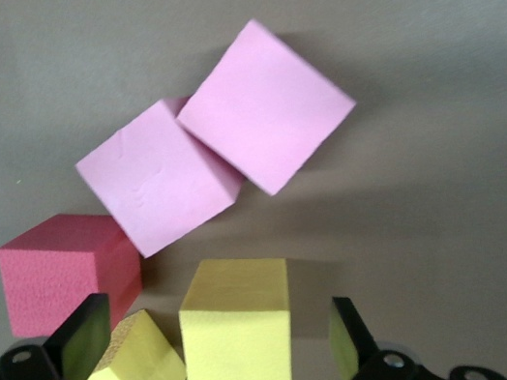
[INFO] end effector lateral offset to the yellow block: Right by 6 millimeters
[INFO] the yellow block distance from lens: 205 millimeters
